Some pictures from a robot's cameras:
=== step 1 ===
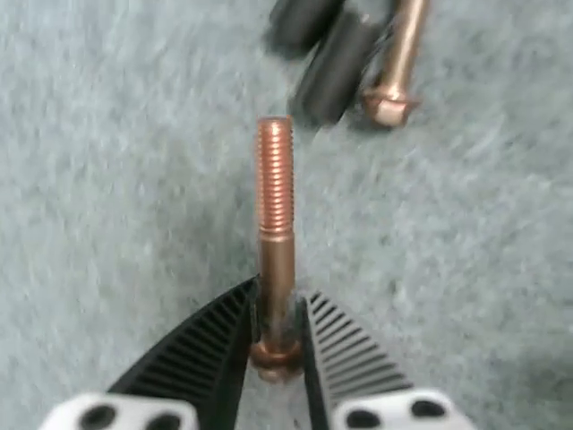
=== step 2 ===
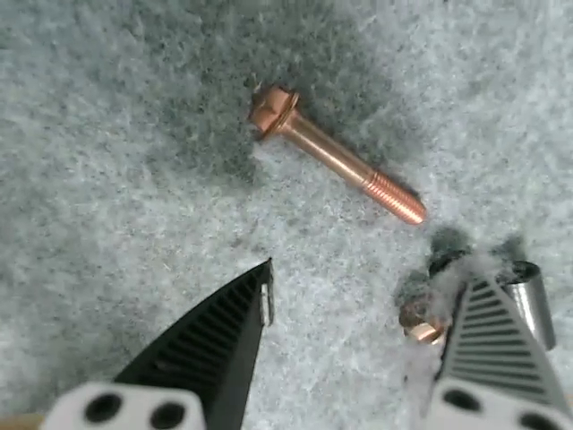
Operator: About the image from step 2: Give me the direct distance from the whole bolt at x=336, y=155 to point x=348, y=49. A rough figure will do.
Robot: I get 4 centimetres.
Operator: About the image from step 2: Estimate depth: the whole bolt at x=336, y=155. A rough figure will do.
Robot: The depth is 14 centimetres.
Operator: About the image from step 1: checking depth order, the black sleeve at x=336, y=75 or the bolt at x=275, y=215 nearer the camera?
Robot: The bolt sits closer.
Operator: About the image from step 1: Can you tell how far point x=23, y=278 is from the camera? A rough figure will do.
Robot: It's about 30 centimetres away.
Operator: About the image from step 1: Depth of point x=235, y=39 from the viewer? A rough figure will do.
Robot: Around 16 centimetres.
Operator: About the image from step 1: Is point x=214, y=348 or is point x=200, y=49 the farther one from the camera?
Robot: The farther one is point x=200, y=49.
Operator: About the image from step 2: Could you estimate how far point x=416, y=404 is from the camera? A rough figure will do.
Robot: 18 centimetres or so.
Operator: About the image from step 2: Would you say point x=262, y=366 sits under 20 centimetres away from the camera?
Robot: Yes
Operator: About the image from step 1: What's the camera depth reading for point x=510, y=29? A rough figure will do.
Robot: Its depth is about 12 centimetres.
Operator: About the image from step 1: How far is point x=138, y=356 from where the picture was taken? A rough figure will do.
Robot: I'd say 26 centimetres.
